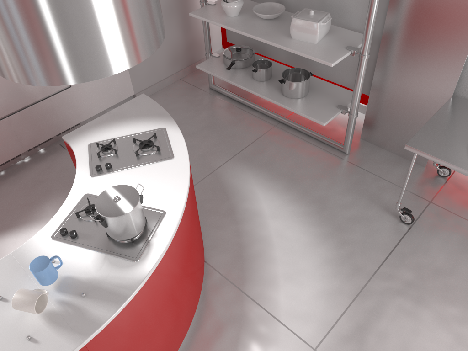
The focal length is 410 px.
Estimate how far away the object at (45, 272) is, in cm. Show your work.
Endpoints: (29, 265), (61, 265)
True size: about 13.2 cm
Apparent size = 61 - 29 = 32 px
Depth = focal length * true size / apparent size = 410 * 13.2 / 32 = 169.1 cm
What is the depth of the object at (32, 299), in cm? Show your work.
Endpoints: (11, 300), (47, 300)
True size: about 14.0 cm
Apparent size = 47 - 11 = 36 px
Depth = focal length * true size / apparent size = 410 * 14.0 / 36 = 159.4 cm
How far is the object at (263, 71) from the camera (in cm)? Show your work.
Endpoints: (262, 59), (262, 81)
True size: about 20.3 cm
Apparent size = 81 - 59 = 22 px
Depth = focal length * true size / apparent size = 410 * 20.3 / 22 = 378.3 cm
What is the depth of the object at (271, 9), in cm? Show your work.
Endpoints: (252, 9), (285, 9)
True size: about 27.2 cm
Apparent size = 285 - 252 = 33 px
Depth = focal length * true size / apparent size = 410 * 27.2 / 33 = 337.9 cm
